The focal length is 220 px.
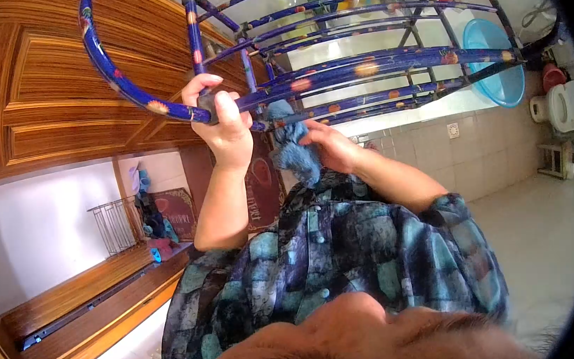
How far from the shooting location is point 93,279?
48.78 inches

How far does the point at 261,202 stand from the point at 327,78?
1.49 m

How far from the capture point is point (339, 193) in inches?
17.38

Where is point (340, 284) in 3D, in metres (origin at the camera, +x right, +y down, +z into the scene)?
(0.058, 0.111, 0.206)

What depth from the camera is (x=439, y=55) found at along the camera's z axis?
5.40 inches

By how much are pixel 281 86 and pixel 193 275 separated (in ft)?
0.89

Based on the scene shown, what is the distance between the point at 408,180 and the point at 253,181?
1346 mm

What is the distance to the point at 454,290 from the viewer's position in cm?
14.4

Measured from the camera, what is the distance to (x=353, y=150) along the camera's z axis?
13.38 inches

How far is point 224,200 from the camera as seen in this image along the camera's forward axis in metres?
0.29

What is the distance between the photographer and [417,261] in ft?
0.63

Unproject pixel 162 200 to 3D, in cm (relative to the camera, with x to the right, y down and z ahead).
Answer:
(-119.7, 21.0, 184.1)

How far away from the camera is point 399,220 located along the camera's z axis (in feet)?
0.76

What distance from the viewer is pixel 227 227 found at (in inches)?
12.57

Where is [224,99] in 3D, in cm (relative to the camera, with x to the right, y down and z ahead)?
(-5.6, -7.4, 18.4)
